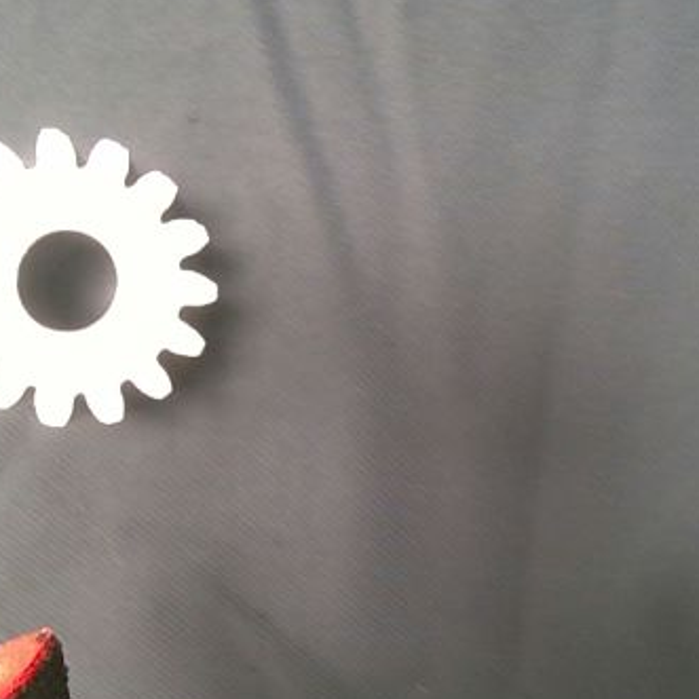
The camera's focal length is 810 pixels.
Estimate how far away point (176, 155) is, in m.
0.143
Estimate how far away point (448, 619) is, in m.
0.161
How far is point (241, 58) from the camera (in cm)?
14.2
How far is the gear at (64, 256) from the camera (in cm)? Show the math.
Actual span: about 4.3 cm
Endpoints: (60, 131), (70, 414)
Span in the image = sqrt((70 - 60)^2 + (414 - 131)^2) = 283 px
Distance = focal length * actual span / span in the image = 810 * 4.3 / 283 = 12.3 cm
